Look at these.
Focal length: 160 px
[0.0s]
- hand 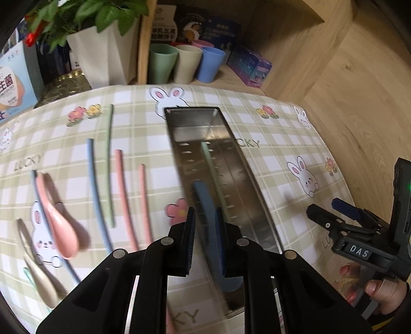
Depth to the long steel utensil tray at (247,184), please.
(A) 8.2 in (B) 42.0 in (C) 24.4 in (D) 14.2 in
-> (A)
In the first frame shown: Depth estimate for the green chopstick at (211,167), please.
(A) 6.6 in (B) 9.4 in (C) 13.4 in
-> (B)
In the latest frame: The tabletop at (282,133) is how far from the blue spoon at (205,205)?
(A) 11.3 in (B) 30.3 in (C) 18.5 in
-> (A)
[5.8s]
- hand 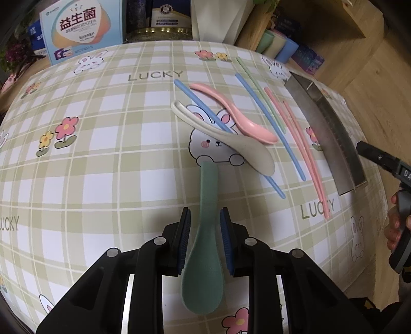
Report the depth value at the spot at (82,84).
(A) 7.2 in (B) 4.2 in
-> (A)
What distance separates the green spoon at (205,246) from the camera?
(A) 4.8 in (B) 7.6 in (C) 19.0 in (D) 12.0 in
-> (A)
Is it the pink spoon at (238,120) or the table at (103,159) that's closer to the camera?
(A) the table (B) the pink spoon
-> (A)
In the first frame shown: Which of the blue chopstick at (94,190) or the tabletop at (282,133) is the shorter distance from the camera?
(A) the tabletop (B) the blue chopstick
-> (B)
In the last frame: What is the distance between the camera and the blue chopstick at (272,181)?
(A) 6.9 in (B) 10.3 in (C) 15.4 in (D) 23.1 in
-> (A)
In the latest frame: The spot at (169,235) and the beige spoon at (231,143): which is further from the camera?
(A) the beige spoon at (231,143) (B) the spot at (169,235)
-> (A)
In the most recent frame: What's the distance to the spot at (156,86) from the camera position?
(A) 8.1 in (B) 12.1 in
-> (A)
